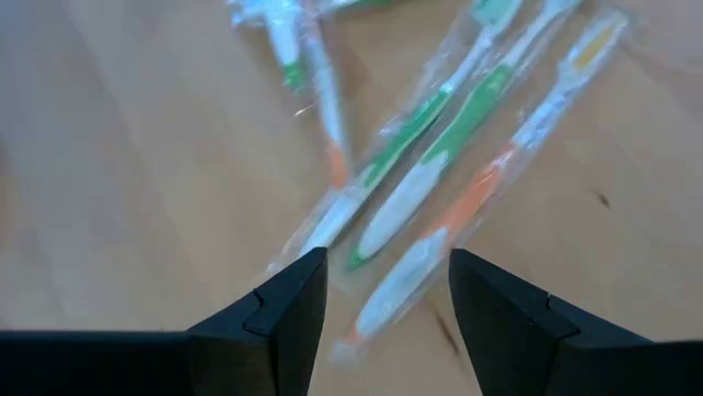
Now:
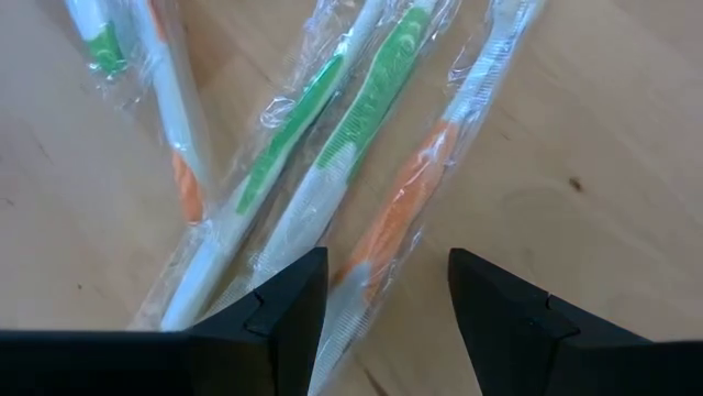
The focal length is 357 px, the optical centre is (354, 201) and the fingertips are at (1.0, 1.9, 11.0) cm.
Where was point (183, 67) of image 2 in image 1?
[338, 84]
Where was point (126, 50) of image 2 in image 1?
[309, 73]
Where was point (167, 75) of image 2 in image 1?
[327, 89]
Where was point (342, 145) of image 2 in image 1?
[439, 152]
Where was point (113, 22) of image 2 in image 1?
[302, 55]
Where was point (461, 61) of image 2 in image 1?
[530, 104]
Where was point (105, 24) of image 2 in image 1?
[299, 56]
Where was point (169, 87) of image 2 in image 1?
[327, 97]
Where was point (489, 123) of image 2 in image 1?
[545, 149]
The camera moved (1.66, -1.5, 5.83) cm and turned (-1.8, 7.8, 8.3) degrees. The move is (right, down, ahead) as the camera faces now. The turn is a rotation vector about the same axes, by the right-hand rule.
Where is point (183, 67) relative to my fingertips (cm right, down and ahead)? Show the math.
In image 1: (338, 84)
Lens distortion: small
Corrected for the turn = (338, 84) rotated by (1.8, -7.8, -8.3) degrees = (270, 76)
Shift in x = 270 − 183 = 87 px
Pixels from centre = 270 − 354 = -84 px
Depth = (focal length × move right − pixels from centre × move ahead) / shift = (357 × 1.66 − (-84) × 5.83) / 87 = (592.62 − (-489.72)) / 87 = 1082.34 / 87 = 12.4 cm
Right of the camera = (x − centre x) × depth / focal length = (183 − 354) × 12.4 / 357 = -5.9 cm
Down from the camera = (y − centre y) × depth / focal length = (67 − 201) × 12.4 / 357 = -4.7 cm
From the fingertips = (right, down, depth) − fingertips = (-5.9, -4.7, 12.4) − (1.0, 1.9, 11.0) = (-6.9, -6.6, 1.4) cm
If I closed now, would that point be between the fingertips? no
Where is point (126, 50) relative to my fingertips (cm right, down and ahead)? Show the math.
In image 1: (309, 73)
Lens distortion: small
Corrected for the turn = (309, 73) rotated by (1.8, -7.8, -8.3) degrees = (238, 68)
Shift in x = 238 − 126 = 112 px
Pixels from centre = 238 − 354 = -116 px
Depth = (focal length × move right − pixels from centre × move ahead) / shift = (357 × 1.66 − (-116) × 5.83) / 112 = (592.62 − (-676.28)) / 112 = 1268.9 / 112 = 11.3 cm
Right of the camera = (x − centre x) × depth / focal length = (126 − 354) × 11.3 / 357 = -7.2 cm
Down from the camera = (y − centre y) × depth / focal length = (50 − 201) × 11.3 / 357 = -4.8 cm
From the fingertips = (right, down, depth) − fingertips = (-7.2, -4.8, 11.3) − (1.0, 1.9, 11.0) = (-8.2, -6.7, 0.3) cm
If I closed now, would that point be between the fingertips? no
